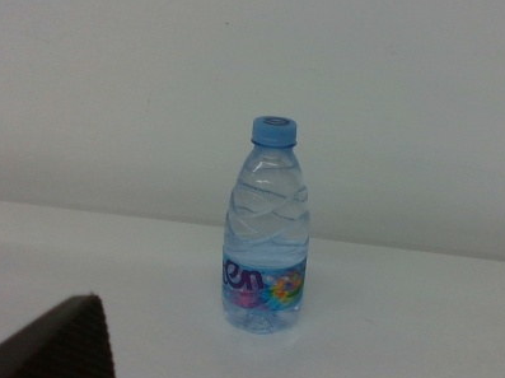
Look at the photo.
What's the sideways correction so the jaws line up with the blue cap in cm? No need to be exact. Use signs: + is right.
=> -3
What's the camera depth reading for the blue cap in cm? No need to be exact.
=> 39
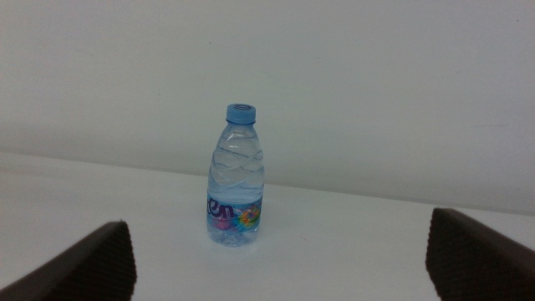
What's the sideways correction so the jaws line up with the blue cap in cm? No need to be exact. Count right as positive.
=> -3
What's the camera depth reading for the blue cap in cm? No need to be exact.
=> 39
